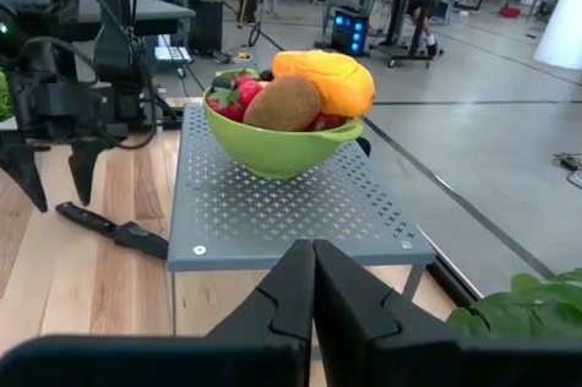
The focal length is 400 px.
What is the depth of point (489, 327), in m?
0.21
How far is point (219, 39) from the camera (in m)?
4.42
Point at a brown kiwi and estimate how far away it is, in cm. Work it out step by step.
Pixel: (283, 108)
Edges: (250, 102), (320, 102)
Span in the image = 320 - 250 = 70 px
Real span ≈ 6.3 cm
Distance from the camera = focal length · real span / span in the image = 400 · 6.3 / 70 = 36.0 cm
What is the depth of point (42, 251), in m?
0.47
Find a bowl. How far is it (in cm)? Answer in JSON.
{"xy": [278, 154], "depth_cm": 35.9}
